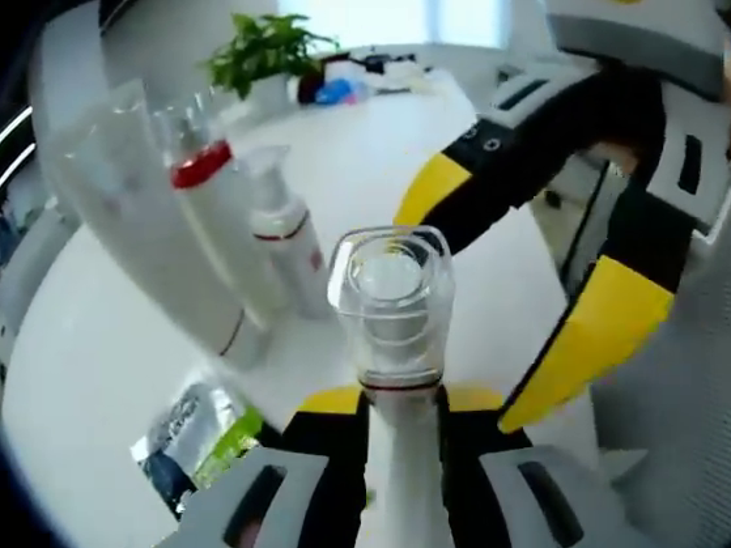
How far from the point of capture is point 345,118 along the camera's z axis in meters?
0.563

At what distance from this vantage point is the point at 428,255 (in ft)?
0.202

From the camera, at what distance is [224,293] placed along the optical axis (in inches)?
6.05

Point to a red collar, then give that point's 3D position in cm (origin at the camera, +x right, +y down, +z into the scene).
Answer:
(202, 165), at (-9.0, -5.7, 12.3)

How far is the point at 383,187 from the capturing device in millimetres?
319

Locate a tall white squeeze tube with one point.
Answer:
[126,226]

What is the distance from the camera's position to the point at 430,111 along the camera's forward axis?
54.3cm

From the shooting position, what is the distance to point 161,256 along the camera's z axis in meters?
0.107

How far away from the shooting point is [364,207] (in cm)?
29.6

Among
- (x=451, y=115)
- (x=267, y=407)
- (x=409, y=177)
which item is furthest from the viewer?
(x=451, y=115)

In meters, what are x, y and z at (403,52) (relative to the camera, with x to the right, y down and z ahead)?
(0.230, -1.599, 1.530)

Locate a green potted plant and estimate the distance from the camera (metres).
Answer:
[259,52], 0.539 metres

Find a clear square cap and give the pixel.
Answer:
(391, 338)

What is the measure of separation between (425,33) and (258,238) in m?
2.139

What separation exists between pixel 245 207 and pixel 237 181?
0.017 meters

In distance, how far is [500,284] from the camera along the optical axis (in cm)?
20.1

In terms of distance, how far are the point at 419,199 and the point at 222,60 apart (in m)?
0.914

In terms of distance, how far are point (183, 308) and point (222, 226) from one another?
51 millimetres

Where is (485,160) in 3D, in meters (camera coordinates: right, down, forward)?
(0.037, -0.036, 0.076)

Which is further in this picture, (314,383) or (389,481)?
(314,383)

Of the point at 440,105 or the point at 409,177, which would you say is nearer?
the point at 409,177

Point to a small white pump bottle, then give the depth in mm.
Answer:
(281, 238), 140 mm
